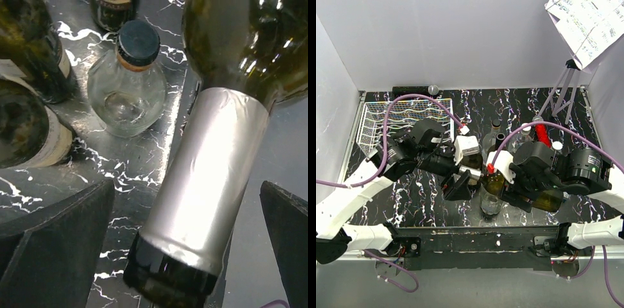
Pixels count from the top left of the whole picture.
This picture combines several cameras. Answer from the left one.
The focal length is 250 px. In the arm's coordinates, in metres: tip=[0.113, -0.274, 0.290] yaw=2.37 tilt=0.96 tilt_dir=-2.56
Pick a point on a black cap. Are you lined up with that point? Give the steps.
Black cap: at (139, 41)
Where the gripper would land if it went straight down: (187, 186)
Gap right in the image ≈ -0.028 m
Gap up in the image ≈ 0.094 m
Image right, in the arm's axes = (cos(yaw), sin(yaw)) = (cos(2.37), sin(2.37)) = (-0.717, 0.697)
Image up, in the arm's axes = (-sin(yaw), cos(yaw)) = (-0.697, -0.717)
Move = gap right × image right + gap up × image up = -0.028 × (-0.717, 0.697) + 0.094 × (-0.697, -0.717) = (-0.045, -0.087) m
New position = tip + move = (0.113, -0.274) + (-0.045, -0.087) = (0.068, -0.361) m
Length of the move = √((-0.045)² + (-0.087)²) = 0.098 m
Lined up (within 0.02 m)? 0.098 ≥ 0.02, so no
